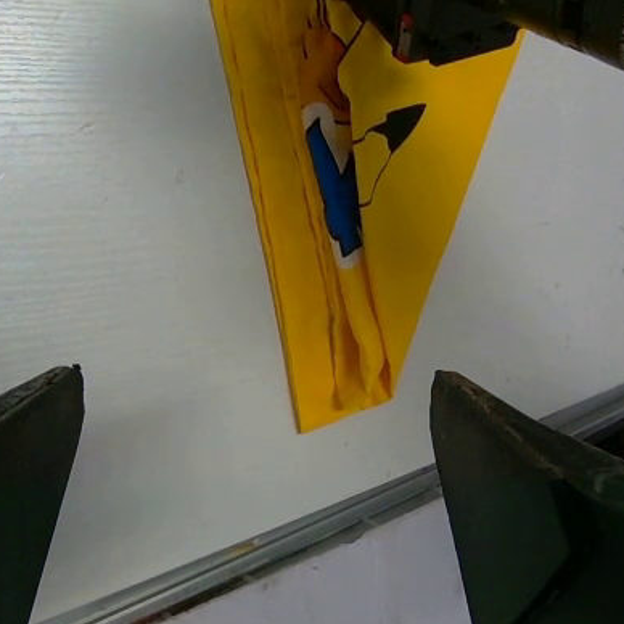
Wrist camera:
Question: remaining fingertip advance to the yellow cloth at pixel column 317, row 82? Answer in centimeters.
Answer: The yellow cloth at pixel column 317, row 82 is 22.2cm ahead.

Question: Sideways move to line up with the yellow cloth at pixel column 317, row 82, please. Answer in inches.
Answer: Something like 1.0in right.

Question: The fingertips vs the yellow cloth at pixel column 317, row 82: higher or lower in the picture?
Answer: In the picture, the fingertips appear lower than the yellow cloth at pixel column 317, row 82.

